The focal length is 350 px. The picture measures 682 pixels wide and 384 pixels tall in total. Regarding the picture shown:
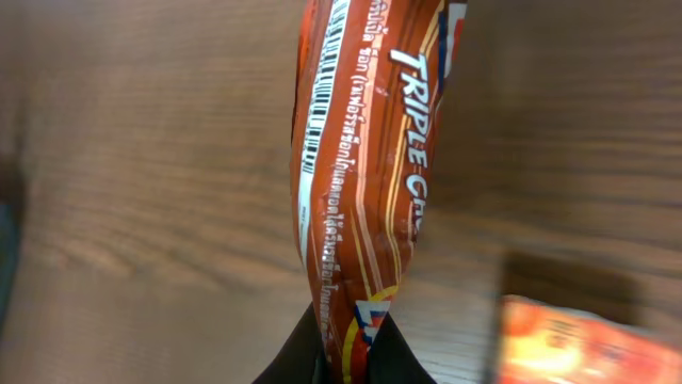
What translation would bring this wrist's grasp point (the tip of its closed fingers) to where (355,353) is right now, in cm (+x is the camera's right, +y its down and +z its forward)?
(0.3, -0.4, -3.2)

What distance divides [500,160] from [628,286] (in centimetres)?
7.4

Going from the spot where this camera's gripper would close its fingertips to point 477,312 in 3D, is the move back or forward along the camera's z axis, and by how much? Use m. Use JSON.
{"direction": "forward", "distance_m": 0.066}

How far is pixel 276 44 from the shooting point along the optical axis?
20.8 centimetres

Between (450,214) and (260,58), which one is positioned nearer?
(450,214)

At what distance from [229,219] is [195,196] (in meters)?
0.029

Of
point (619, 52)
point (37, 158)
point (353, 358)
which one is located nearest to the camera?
point (353, 358)

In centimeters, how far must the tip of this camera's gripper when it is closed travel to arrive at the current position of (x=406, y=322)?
8.7

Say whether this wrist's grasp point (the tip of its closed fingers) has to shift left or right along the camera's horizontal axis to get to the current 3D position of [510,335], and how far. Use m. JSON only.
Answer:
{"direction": "right", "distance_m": 0.065}

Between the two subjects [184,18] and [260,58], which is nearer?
[260,58]

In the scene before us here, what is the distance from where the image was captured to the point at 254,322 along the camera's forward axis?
0.195 m

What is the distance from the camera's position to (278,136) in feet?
0.662

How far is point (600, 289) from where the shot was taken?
14.7cm

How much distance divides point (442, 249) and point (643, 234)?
0.082 metres

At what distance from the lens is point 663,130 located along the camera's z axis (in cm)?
14.5

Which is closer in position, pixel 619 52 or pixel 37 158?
pixel 619 52

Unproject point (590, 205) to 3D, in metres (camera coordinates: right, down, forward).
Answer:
(0.109, 0.005, 0.150)

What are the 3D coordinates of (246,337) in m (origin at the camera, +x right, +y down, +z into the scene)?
(-0.055, 0.082, 0.196)

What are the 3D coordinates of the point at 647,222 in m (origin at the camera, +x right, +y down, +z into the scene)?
(0.128, 0.012, 0.144)

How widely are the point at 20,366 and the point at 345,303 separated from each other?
1.021ft

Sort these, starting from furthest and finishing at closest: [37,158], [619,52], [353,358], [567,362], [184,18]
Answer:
[37,158]
[184,18]
[619,52]
[567,362]
[353,358]

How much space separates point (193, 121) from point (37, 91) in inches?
6.19

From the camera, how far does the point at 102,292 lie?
230 millimetres

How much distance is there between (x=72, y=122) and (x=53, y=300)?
13.0 cm

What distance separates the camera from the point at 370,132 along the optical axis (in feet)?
0.206

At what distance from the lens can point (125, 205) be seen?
23.2cm

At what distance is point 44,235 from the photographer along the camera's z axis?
252 millimetres
